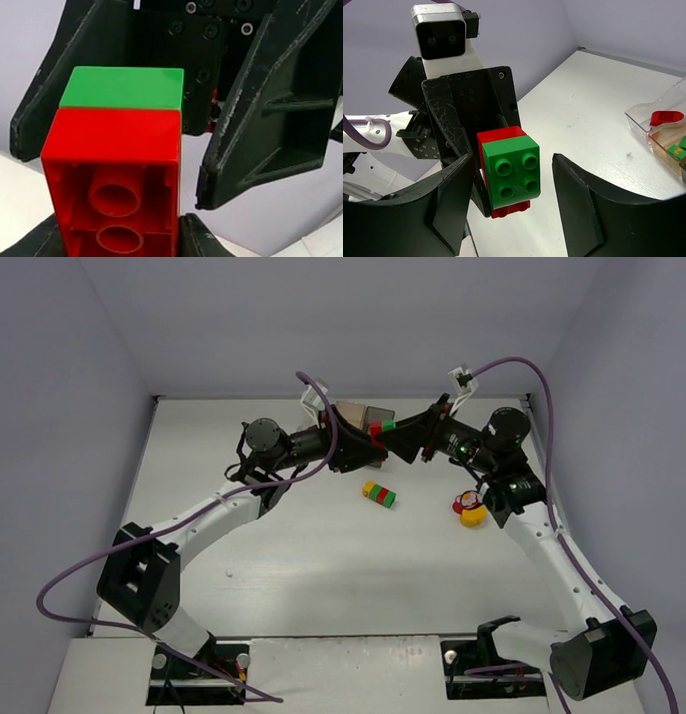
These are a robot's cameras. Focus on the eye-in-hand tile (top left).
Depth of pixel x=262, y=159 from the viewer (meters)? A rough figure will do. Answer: 0.15
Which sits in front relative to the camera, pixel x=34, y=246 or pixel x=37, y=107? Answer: pixel x=34, y=246
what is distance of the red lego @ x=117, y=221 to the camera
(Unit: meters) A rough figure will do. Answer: 0.11
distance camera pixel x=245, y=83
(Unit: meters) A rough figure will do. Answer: 0.13
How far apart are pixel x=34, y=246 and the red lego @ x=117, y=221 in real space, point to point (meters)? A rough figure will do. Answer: 0.02
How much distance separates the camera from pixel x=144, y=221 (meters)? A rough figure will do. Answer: 0.11
